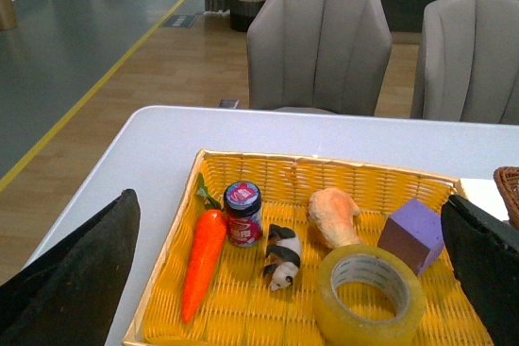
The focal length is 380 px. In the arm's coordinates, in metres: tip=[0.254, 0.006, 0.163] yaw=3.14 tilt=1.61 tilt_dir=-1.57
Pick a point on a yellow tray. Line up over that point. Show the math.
Yellow tray: at (241, 314)
Where the gripper would land: below the picture
Error right in the picture ≈ -0.012 m
Error up in the picture ≈ 0.188 m
Picture right, in the arm's axes = (cos(yaw), sin(yaw)) = (cos(3.14), sin(3.14)) = (-1.000, 0.002)
Picture up, in the arm's axes = (-sin(yaw), cos(yaw)) = (-0.002, -1.000)
Move = error right × picture right + error up × picture up = -0.012 × (-1.000, 0.002) + 0.188 × (-0.002, -1.000) = (0.012, -0.188) m
Goal = tip + move = (0.254, 0.006) + (0.012, -0.188) = (0.266, -0.182) m
Length of the move = √(0.012² + (-0.188)²) = 0.188 m
Lined up to begin with (within 0.02 m)? 0.188 ≥ 0.02, so no
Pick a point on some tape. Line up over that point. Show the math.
Tape: at (369, 265)
Where the gripper would land: below the picture
Error right in the picture ≈ 0.132 m
Error up in the picture ≈ 0.222 m
Picture right, in the arm's axes = (cos(yaw), sin(yaw)) = (cos(3.14), sin(3.14)) = (-1.000, 0.002)
Picture up, in the arm's axes = (-sin(yaw), cos(yaw)) = (-0.002, -1.000)
Move = error right × picture right + error up × picture up = 0.132 × (-1.000, 0.002) + 0.222 × (-0.002, -1.000) = (-0.132, -0.222) m
Goal = tip + move = (0.254, 0.006) + (-0.132, -0.222) = (0.122, -0.216) m
Length of the move = √((-0.132)² + (-0.222)²) = 0.258 m
Lined up to begin with (within 0.02 m)? 0.258 ≥ 0.02, so no
